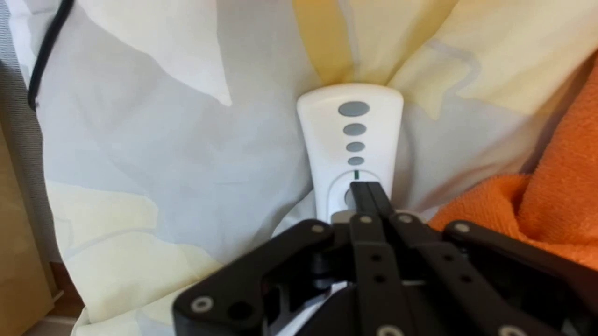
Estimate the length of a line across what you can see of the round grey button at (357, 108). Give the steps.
True size ≈ 1.6 cm
Endpoints: (338, 108), (369, 108)
Apparent size = 369 − 338 = 31 px
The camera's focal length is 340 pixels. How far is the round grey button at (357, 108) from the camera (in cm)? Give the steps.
Distance from the camera = focal length × true size ÷ apparent size = 340 × 1.6 ÷ 31 = 17.5 cm
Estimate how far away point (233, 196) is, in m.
0.233
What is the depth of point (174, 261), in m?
0.257
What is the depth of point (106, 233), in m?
0.256
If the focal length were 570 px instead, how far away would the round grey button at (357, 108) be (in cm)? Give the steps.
Distance from the camera = focal length × true size ÷ apparent size = 570 × 1.6 ÷ 31 = 29.4 cm
